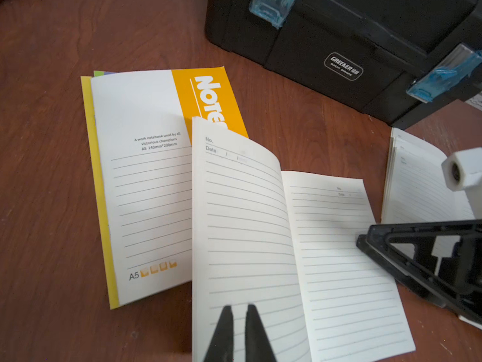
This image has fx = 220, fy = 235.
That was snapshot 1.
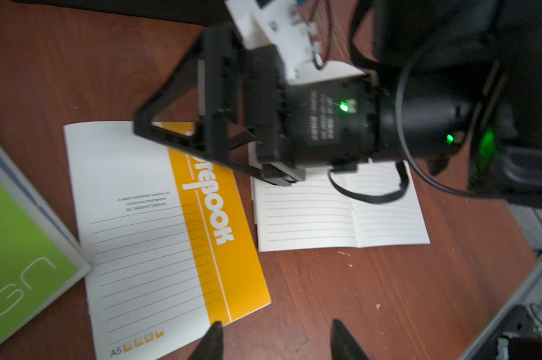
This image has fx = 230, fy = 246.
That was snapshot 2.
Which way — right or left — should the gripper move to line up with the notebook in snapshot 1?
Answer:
left
